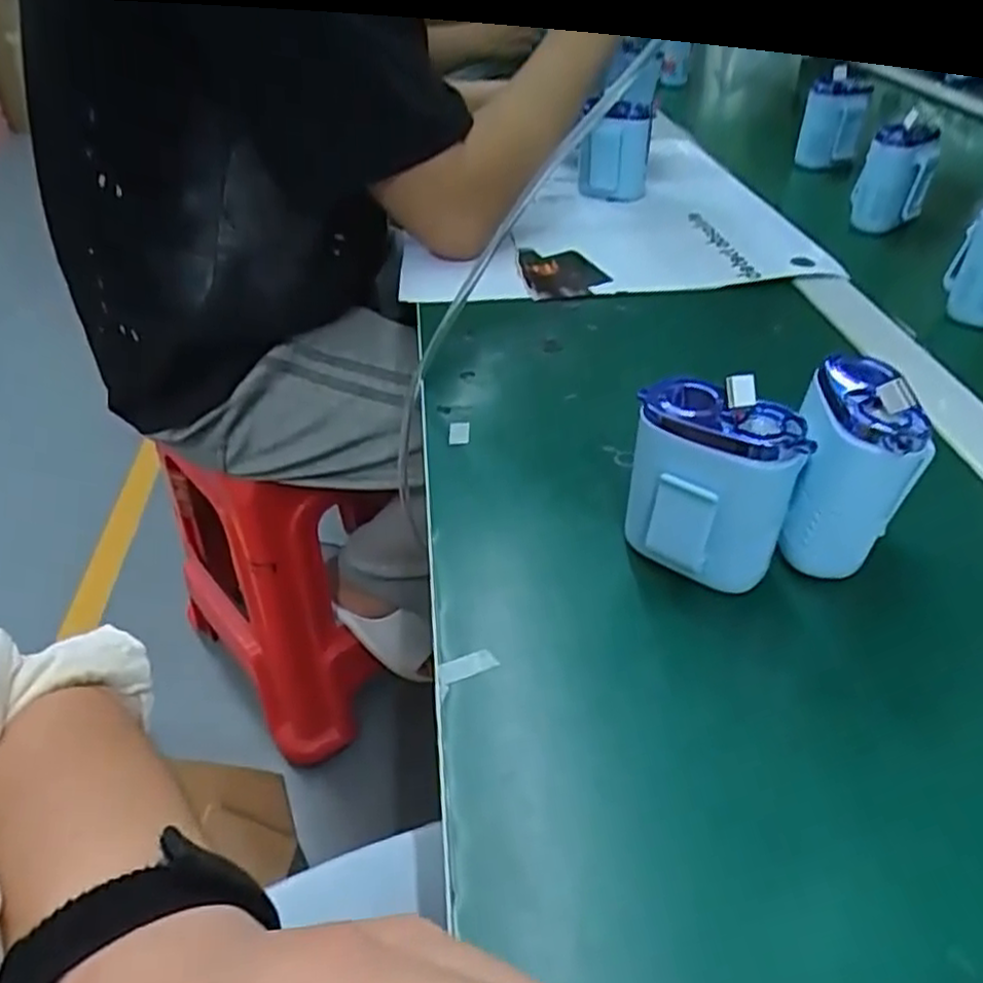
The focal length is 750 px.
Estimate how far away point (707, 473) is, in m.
0.31
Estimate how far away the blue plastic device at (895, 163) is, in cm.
63.9
